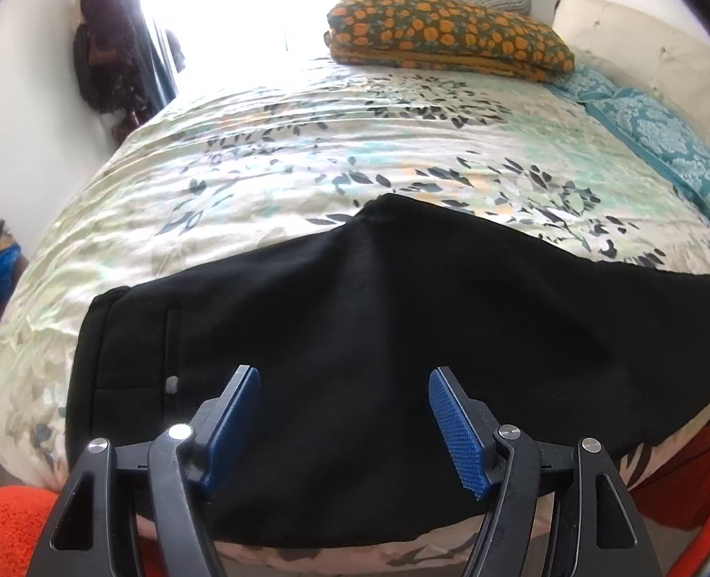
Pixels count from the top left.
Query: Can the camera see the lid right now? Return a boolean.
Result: False
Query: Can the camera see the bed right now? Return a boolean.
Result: True
